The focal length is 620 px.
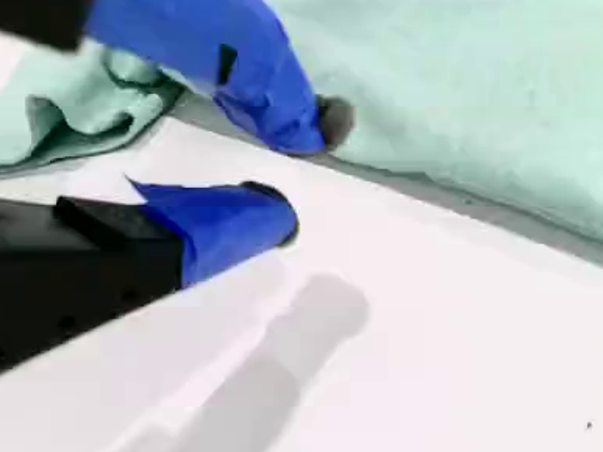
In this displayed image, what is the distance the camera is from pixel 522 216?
124mm

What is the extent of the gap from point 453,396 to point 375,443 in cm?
1.6

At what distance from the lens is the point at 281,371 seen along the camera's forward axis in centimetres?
12.7

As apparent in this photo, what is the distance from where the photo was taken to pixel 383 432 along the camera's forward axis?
0.11m

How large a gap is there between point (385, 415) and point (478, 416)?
17 millimetres

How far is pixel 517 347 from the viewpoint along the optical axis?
4.21 inches

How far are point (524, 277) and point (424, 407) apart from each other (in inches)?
1.24

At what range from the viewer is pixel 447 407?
106 mm

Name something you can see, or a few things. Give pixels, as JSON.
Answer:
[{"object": "rumpled sleeve", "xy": [61, 122]}]

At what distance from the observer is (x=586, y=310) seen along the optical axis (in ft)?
0.35

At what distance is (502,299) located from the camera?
4.52 inches

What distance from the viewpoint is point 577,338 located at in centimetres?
10.3

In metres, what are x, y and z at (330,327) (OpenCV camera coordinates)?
(0.006, 0.021, 0.129)

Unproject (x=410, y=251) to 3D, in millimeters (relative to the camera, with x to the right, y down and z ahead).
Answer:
(24, 6, 133)

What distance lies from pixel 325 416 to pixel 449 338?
1.10 inches
